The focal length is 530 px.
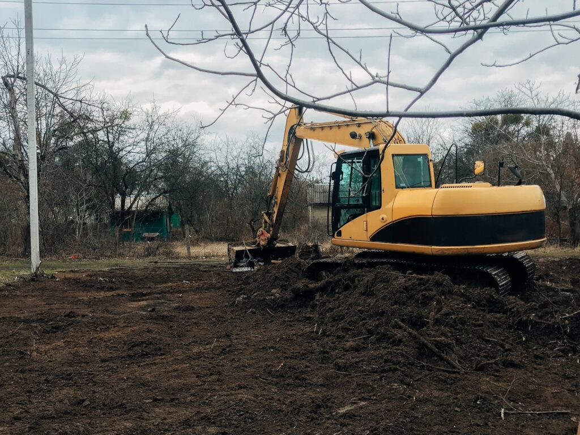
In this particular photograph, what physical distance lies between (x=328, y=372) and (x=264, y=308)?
11.0 feet

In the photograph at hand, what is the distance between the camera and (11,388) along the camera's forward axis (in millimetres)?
4949

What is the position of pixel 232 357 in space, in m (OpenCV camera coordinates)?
(-0.65, 1.58, 5.91)

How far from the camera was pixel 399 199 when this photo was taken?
8102 millimetres

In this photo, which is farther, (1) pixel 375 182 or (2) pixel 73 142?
(2) pixel 73 142

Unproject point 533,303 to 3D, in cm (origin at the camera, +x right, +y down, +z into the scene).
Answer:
(307, 109, 663)

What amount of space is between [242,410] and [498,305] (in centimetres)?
391

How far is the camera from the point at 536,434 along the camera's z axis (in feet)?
13.0

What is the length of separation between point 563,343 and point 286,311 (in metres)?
3.98

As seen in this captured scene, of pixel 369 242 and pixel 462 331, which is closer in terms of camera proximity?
pixel 462 331

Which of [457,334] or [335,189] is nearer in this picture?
[457,334]

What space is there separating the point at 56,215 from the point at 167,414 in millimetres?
15754

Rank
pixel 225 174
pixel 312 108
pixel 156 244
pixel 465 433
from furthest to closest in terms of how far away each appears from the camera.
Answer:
1. pixel 225 174
2. pixel 156 244
3. pixel 465 433
4. pixel 312 108

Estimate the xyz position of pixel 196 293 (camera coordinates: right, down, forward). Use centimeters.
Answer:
(-187, 152, 1049)

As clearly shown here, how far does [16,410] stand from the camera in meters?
4.43

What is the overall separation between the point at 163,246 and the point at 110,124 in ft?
21.8

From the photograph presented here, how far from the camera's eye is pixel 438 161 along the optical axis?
2786cm

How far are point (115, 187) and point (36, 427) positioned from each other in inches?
855

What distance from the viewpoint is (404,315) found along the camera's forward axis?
251 inches

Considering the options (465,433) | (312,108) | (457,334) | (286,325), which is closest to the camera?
(312,108)

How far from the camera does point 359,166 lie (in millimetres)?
8984

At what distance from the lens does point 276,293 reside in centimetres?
916

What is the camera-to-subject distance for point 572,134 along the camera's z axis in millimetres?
19703
